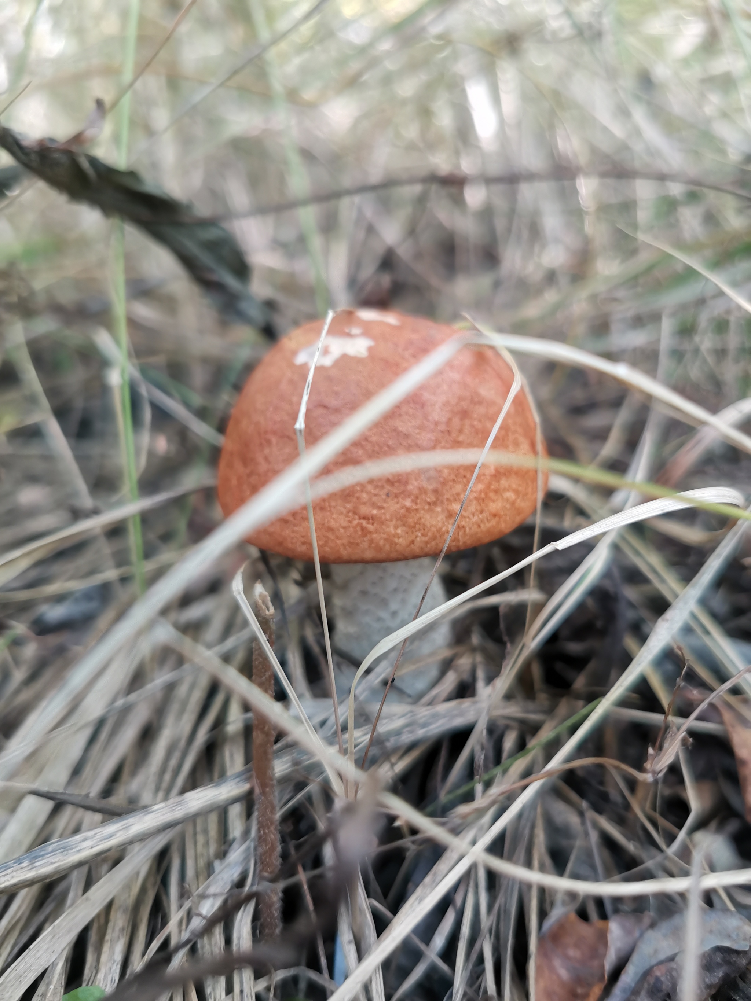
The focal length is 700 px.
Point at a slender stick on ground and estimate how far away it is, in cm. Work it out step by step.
Position in the image: (265, 770)
Endpoints: (259, 581), (271, 935)
Span in the image = √((271 - 259)² + (935 - 581)²) = 354 px
Real span ≈ 6.2 cm
Distance from the camera = focal length · real span / span in the image = 700 · 6.2 / 354 = 12.3 cm
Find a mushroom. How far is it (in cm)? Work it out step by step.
Position in the image: (395, 504)
Endpoints: (352, 311), (421, 693)
Span in the image = √((421 - 352)² + (693 - 311)²) = 388 px
Real span ≈ 7.4 cm
Distance from the camera = focal length · real span / span in the image = 700 · 7.4 / 388 = 13.4 cm
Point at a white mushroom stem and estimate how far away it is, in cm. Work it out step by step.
Position in the image: (387, 614)
Endpoints: (351, 563), (436, 681)
Span in the image = √((436 - 351)² + (681 - 563)²) = 145 px
Real span ≈ 3.3 cm
Distance from the camera = focal length · real span / span in the image = 700 · 3.3 / 145 = 15.9 cm
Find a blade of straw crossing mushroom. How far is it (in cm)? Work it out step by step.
Position in the image: (312, 522)
Endpoints: (328, 312), (340, 748)
Span in the image = √((340 - 328)² + (748 - 312)²) = 436 px
Real span ≈ 7.1 cm
Distance from the camera = focal length · real span / span in the image = 700 · 7.1 / 436 = 11.4 cm
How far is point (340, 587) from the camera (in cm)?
16.2
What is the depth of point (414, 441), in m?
0.13
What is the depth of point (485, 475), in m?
0.13
